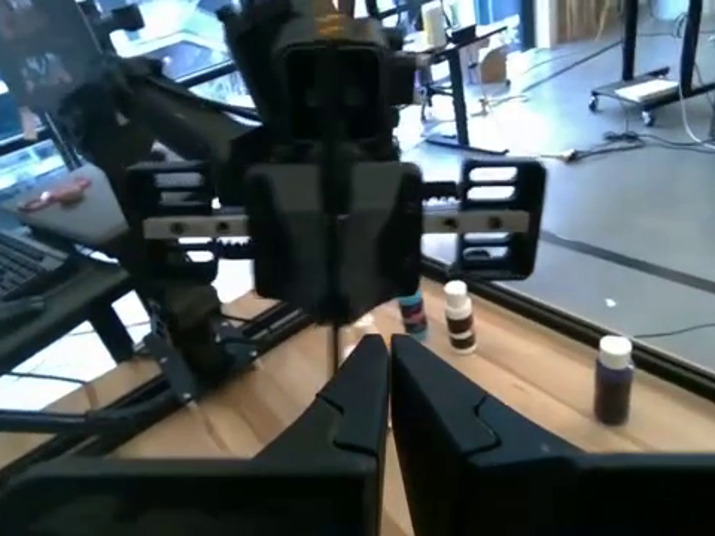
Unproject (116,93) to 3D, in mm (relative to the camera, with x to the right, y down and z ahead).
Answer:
(-207, -151, 407)

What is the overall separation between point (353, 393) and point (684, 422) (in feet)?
1.793

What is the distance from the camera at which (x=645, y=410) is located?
509 millimetres

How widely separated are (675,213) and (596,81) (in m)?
2.275

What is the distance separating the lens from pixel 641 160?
2782mm

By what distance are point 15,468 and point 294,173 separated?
2.230ft

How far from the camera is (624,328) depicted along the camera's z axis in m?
1.755

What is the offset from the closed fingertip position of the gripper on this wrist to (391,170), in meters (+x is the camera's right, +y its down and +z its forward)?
(0.005, -0.058, 0.086)

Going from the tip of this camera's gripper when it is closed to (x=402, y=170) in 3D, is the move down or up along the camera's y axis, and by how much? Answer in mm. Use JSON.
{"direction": "up", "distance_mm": 58}

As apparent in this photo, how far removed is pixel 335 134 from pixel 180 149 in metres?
0.207

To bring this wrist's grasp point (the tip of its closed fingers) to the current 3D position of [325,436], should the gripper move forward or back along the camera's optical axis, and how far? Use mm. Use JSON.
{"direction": "back", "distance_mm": 49}

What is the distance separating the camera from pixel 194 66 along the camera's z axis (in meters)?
3.387

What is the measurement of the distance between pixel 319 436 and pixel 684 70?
3.880 meters

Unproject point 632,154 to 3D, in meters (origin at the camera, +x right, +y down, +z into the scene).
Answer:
(1.630, -0.677, 2.874)

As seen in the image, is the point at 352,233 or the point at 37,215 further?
the point at 37,215

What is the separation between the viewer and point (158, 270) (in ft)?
0.729

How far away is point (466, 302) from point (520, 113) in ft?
11.891

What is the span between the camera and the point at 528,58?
4975 mm

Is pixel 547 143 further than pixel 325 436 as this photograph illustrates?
Yes

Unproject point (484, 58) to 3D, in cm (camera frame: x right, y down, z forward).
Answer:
(111.9, -184.6, 425.0)

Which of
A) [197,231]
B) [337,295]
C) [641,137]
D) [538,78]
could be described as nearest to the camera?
[337,295]

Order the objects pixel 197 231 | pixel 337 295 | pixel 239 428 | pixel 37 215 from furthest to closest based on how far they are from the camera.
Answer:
pixel 37 215
pixel 239 428
pixel 197 231
pixel 337 295

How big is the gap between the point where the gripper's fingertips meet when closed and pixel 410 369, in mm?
25

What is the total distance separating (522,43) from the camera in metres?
4.999

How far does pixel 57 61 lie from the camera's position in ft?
3.004

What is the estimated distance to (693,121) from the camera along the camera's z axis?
2.977 m

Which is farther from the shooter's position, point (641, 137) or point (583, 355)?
point (641, 137)
